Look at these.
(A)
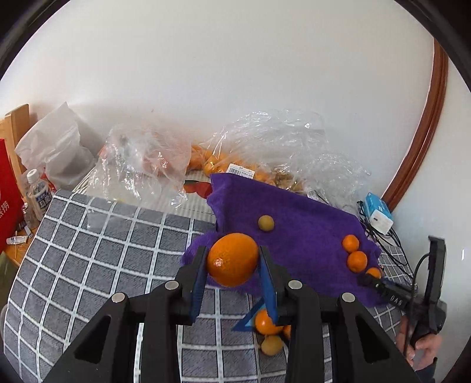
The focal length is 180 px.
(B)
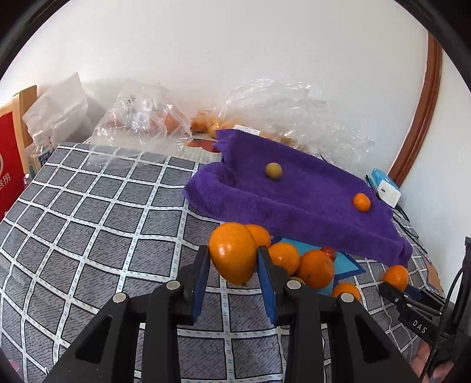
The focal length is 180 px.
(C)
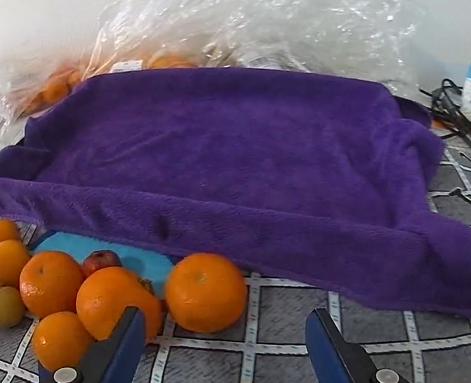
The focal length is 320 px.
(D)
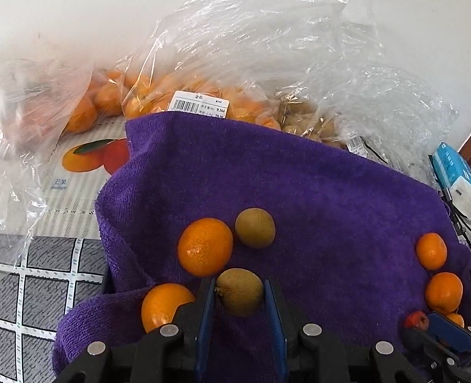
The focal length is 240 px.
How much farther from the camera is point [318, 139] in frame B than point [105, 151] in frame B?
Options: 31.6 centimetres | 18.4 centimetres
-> 18.4 centimetres
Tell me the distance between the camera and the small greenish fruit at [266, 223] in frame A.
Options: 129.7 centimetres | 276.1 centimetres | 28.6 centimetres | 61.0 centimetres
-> 28.6 centimetres
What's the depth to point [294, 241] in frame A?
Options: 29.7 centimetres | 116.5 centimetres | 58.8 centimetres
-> 29.7 centimetres
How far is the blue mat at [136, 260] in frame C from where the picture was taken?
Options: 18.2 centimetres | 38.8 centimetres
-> 18.2 centimetres
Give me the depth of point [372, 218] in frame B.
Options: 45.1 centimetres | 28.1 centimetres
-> 28.1 centimetres
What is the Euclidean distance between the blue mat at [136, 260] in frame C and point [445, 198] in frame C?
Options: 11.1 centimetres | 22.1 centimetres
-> 22.1 centimetres
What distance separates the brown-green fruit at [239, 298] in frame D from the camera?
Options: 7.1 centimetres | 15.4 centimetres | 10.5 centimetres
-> 10.5 centimetres
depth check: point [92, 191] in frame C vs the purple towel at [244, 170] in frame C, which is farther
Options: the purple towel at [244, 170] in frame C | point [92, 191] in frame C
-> the purple towel at [244, 170] in frame C
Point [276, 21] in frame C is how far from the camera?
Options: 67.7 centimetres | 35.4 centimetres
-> 35.4 centimetres
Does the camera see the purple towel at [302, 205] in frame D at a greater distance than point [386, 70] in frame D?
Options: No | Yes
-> No
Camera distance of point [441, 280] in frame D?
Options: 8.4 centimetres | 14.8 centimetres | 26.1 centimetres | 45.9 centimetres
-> 14.8 centimetres
